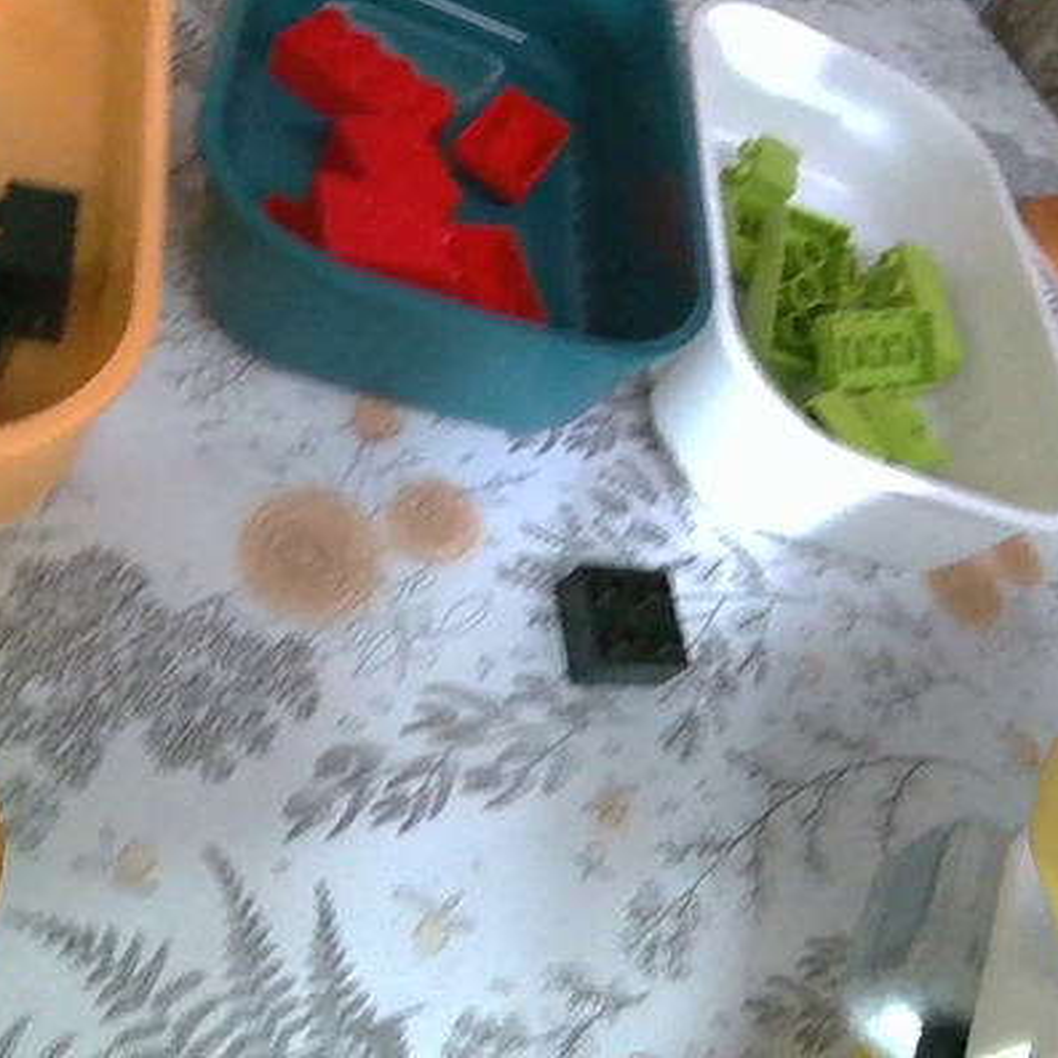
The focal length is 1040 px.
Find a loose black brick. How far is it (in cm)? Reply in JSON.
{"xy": [621, 623], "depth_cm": 30.2}
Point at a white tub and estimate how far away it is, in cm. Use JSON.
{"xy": [805, 506], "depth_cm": 34.5}
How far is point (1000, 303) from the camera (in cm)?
43.4
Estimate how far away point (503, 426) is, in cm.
33.9
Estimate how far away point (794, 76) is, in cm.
47.7
